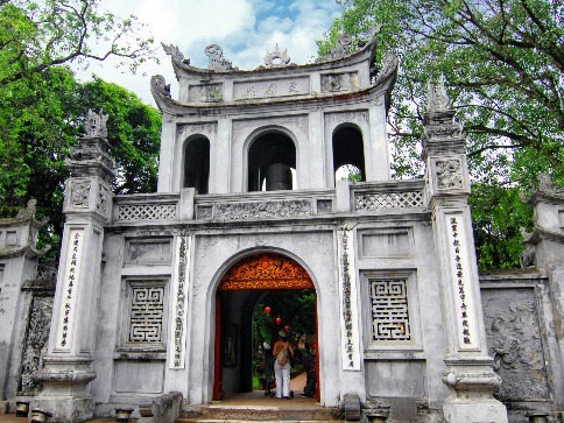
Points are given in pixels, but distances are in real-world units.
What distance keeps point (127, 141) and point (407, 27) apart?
1021cm

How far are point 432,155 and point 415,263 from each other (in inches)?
72.6

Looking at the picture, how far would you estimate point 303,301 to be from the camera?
21.5 meters

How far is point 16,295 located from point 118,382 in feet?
8.85

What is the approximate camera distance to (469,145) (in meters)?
16.0

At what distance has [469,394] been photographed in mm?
7032

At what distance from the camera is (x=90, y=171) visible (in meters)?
9.11

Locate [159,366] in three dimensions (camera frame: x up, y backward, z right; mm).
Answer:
(-2690, -8577, -2133)

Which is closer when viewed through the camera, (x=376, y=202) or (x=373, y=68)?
(x=376, y=202)

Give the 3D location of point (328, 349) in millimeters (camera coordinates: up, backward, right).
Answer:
(-2304, -8279, 772)

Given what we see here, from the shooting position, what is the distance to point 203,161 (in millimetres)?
12790

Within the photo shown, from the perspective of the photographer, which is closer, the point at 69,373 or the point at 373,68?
the point at 69,373

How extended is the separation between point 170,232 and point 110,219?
123 cm

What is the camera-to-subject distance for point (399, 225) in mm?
8664

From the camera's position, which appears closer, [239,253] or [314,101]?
[239,253]

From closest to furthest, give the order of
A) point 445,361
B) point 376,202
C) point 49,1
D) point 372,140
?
point 445,361, point 376,202, point 372,140, point 49,1

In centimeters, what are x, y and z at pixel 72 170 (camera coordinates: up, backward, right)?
(75, -917, -386)

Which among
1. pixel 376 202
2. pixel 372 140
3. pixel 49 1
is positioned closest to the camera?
pixel 376 202

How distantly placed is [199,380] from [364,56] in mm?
7783

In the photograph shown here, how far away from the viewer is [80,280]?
8.53 m

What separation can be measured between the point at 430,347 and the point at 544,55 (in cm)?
1041

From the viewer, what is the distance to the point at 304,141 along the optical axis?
10.8 meters

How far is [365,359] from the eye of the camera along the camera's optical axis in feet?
26.6
